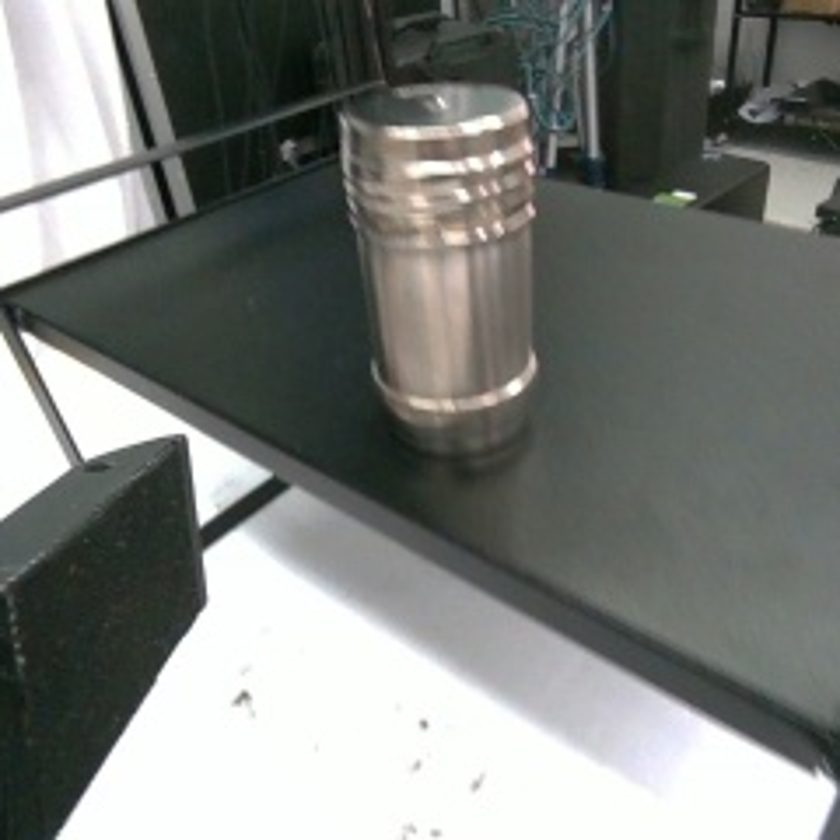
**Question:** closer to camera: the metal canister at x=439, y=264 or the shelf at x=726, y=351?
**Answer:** The metal canister is nearer the lens.

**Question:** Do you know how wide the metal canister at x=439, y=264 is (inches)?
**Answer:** My estimate is 1.5 in.

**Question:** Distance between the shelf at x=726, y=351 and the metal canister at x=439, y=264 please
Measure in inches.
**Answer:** About 4.1 in apart.

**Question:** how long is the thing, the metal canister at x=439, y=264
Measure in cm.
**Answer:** Around 8.5 cm long.

